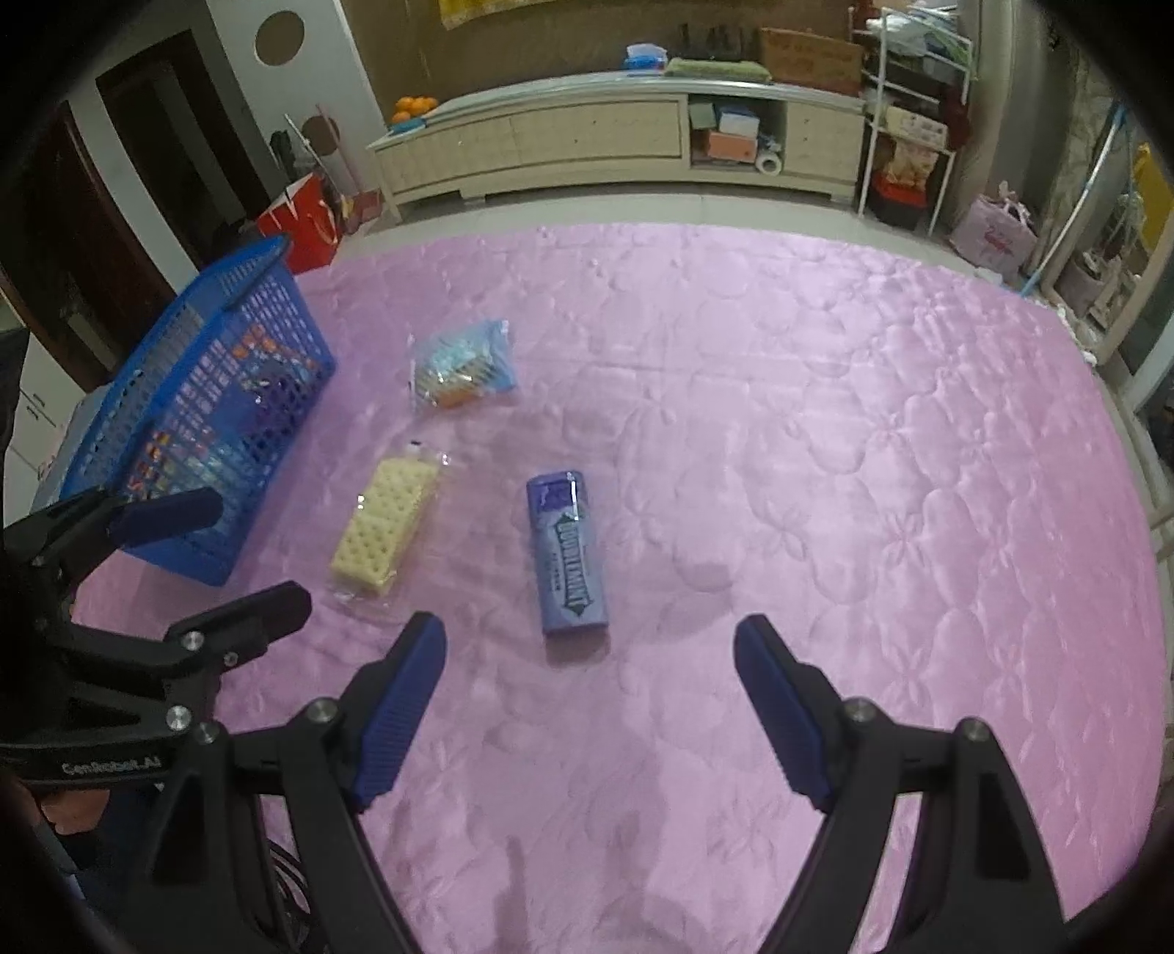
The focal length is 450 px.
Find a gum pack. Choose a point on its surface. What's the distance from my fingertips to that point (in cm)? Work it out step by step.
Where the fingertips would meet: pixel (592, 622), depth ≈ 12.9 cm
Gum pack: pixel (569, 562), depth ≈ 20.1 cm
Forward = object depth - fingertip depth = 20.1 - 12.9 = 7.2 cm
Right of the fingertips ≈ -1.0 cm
Down from the fingertips ≈ -0.8 cm
Distance = sqrt(forward^2 + right^2 + down^2) = sqrt(7.2^2 + (-1.0)^2 + (-0.8)^2) = 7.3 cm
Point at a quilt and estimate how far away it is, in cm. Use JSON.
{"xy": [844, 412], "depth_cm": 24.0}
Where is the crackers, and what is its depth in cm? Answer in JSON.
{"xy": [386, 525], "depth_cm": 23.0}
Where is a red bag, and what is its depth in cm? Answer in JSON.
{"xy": [305, 221], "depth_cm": 118.5}
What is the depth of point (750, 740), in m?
0.17
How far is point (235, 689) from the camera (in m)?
0.20
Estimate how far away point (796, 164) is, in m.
1.05
